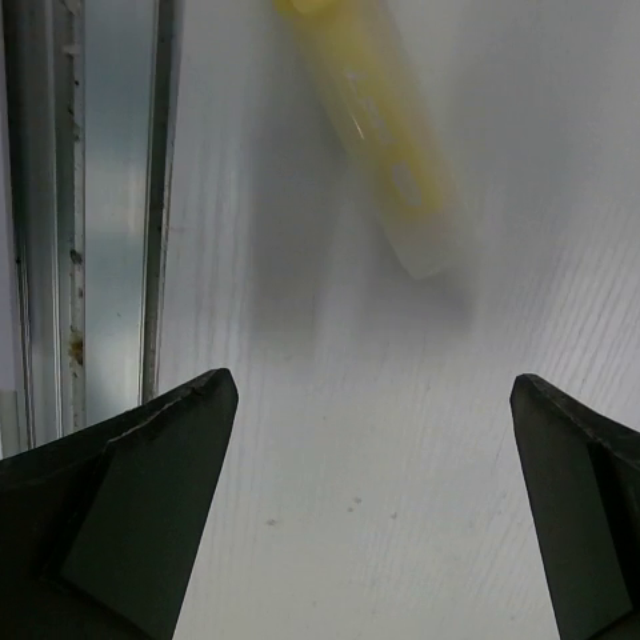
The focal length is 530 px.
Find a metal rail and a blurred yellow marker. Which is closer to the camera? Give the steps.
Metal rail: at (87, 200), depth: about 16.2 cm
Blurred yellow marker: at (387, 134), depth: about 14.1 cm
Depths: 14.1 < 16.2
Answer: blurred yellow marker
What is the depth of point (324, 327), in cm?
17.2
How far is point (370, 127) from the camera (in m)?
0.143
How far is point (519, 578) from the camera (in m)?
0.214
